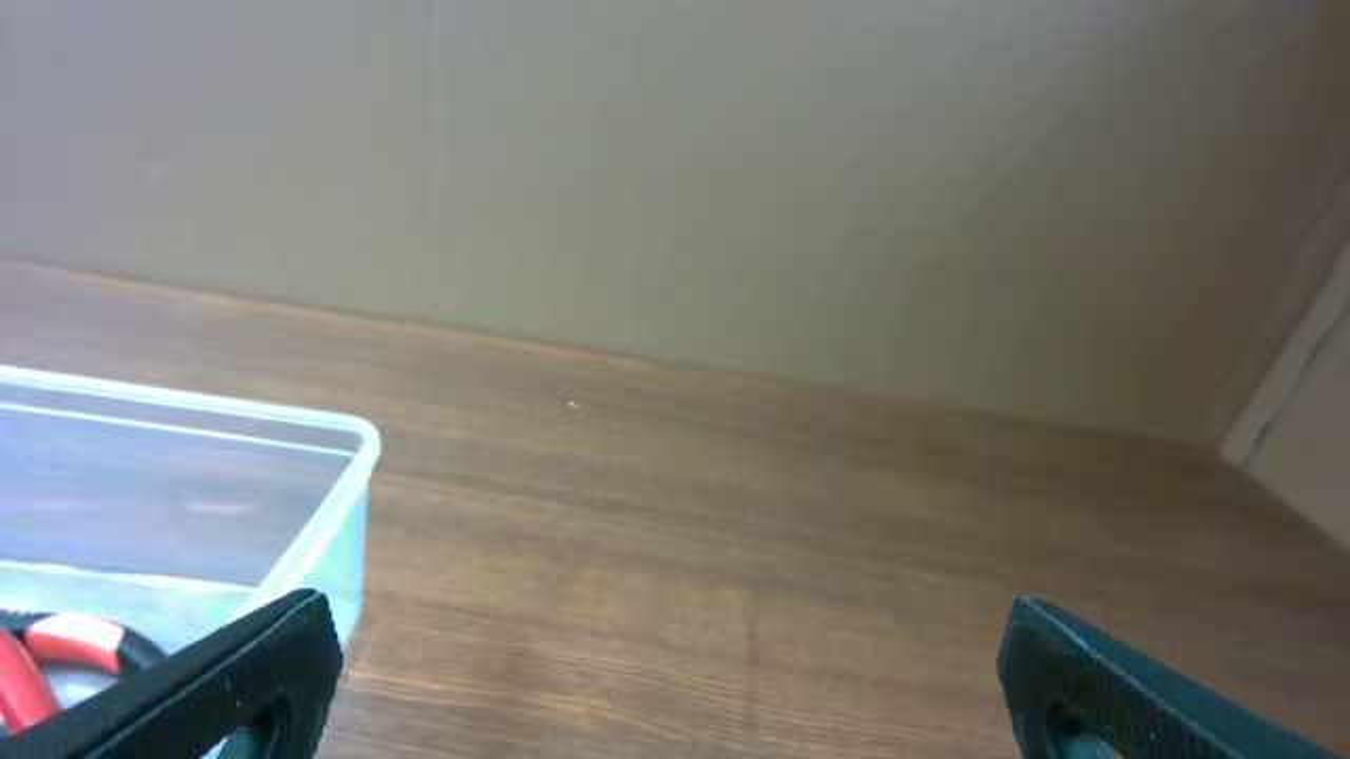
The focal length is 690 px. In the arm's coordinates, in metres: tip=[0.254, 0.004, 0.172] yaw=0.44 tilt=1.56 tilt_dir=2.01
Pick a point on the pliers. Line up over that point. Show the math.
Pliers: at (64, 639)
Going straight down, the gripper lands: below the image
Error right in the image ≈ -0.214 m
Error up in the image ≈ 0.124 m
Image right, in the arm's axes = (cos(yaw), sin(yaw)) = (cos(0.44), sin(0.44)) = (0.905, 0.426)
Image up, in the arm's axes = (-sin(yaw), cos(yaw)) = (-0.426, 0.905)
Move = error right × image right + error up × image up = -0.214 × (0.905, 0.426) + 0.124 × (-0.426, 0.905) = (-0.246, 0.021) m
Goal = tip + move = (0.254, 0.004) + (-0.246, 0.021) = (0.008, 0.025) m
Distance to move = √((-0.246)² + 0.021²) = 0.247 m
Lined up before moving (within 0.02 m)? 0.247 ≥ 0.02, so no
